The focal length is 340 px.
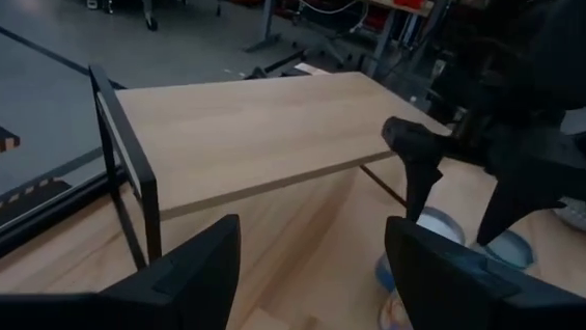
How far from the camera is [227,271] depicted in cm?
8.7

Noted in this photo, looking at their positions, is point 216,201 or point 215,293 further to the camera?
point 216,201

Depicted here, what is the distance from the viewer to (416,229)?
0.306 ft

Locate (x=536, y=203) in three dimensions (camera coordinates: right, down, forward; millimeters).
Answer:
(214, 34, 293)

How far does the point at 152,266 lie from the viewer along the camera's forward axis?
69mm

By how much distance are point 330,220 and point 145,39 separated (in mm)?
3177

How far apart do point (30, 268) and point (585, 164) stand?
0.492 m

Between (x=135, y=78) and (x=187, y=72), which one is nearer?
(x=135, y=78)

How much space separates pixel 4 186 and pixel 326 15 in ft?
9.396

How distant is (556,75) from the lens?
192mm

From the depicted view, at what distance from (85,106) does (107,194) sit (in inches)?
82.14

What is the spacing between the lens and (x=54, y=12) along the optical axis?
318.9 centimetres

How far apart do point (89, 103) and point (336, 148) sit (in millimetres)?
2336

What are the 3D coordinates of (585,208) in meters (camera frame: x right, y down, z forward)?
(0.480, 0.071, 0.549)

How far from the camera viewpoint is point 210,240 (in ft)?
0.269

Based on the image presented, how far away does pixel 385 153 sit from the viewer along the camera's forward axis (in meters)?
0.384

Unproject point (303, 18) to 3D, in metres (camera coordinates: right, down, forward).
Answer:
(0.105, -1.514, 3.504)

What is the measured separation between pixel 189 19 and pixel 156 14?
349 millimetres

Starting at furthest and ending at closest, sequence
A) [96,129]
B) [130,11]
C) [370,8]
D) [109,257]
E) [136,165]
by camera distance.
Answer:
[130,11] → [370,8] → [96,129] → [109,257] → [136,165]

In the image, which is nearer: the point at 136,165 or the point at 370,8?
the point at 136,165

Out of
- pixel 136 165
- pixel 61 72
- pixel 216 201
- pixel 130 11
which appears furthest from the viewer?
pixel 130 11

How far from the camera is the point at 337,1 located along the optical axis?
3.148m

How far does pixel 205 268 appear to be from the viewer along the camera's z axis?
7.0 centimetres
